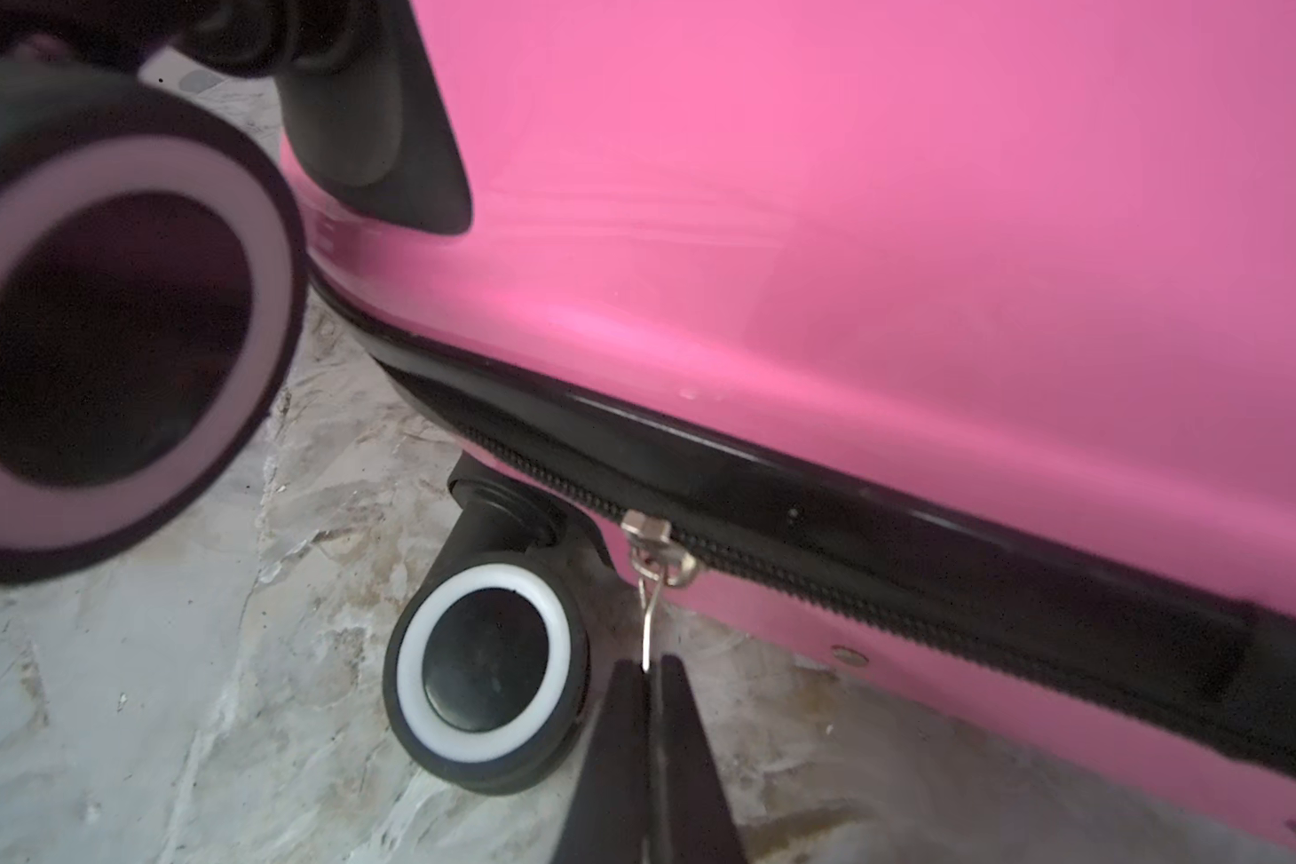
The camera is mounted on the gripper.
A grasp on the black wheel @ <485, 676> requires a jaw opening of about 5.6 cm.
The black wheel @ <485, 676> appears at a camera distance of 15.9 cm.
